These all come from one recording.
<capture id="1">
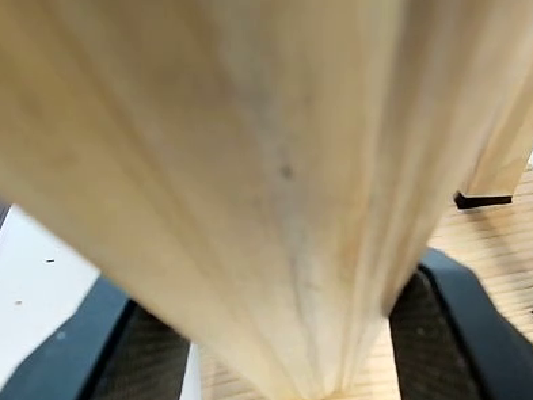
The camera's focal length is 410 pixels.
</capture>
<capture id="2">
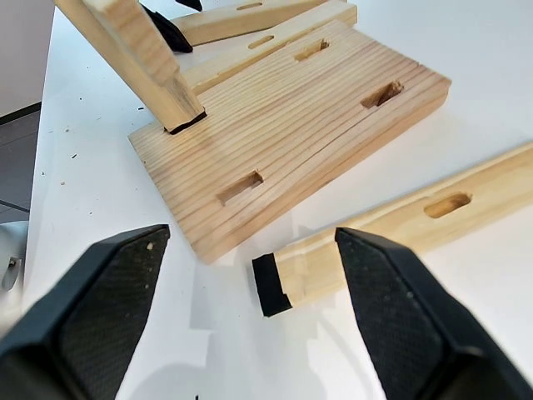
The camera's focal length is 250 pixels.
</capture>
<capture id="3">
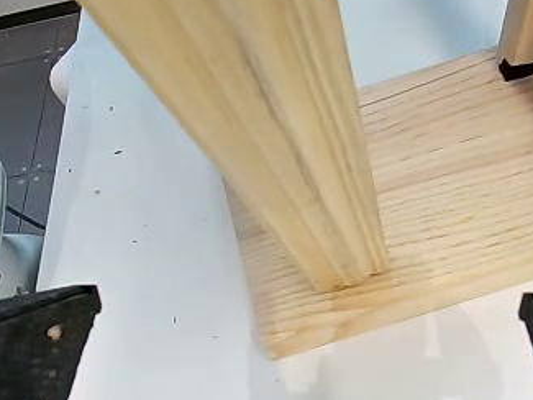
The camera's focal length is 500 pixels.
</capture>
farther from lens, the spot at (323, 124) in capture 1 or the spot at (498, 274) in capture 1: the spot at (498, 274) in capture 1
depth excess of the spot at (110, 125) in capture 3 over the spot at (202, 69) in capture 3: 250 millimetres
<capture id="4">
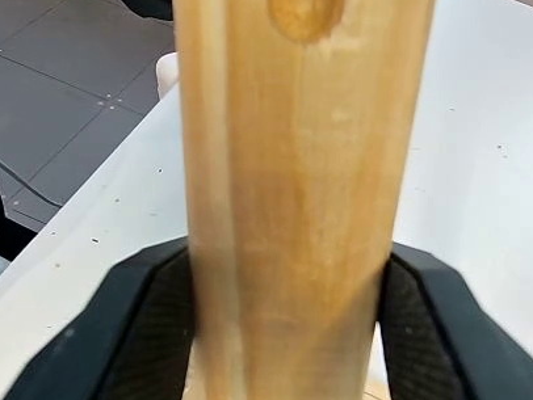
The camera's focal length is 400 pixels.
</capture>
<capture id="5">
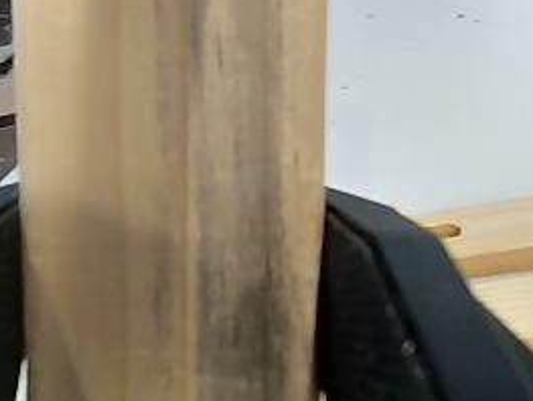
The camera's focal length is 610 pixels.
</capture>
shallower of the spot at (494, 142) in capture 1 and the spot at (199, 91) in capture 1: the spot at (199, 91) in capture 1
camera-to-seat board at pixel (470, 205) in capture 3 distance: 226 millimetres
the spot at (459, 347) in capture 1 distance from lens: 57 millimetres
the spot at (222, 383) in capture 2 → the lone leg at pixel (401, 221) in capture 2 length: 144 millimetres
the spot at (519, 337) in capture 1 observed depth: 59 millimetres
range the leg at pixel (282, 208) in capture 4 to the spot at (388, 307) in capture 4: 33 millimetres
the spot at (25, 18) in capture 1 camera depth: 49 millimetres
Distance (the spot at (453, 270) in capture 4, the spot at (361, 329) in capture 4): 23 millimetres
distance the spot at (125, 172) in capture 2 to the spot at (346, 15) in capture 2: 266 millimetres
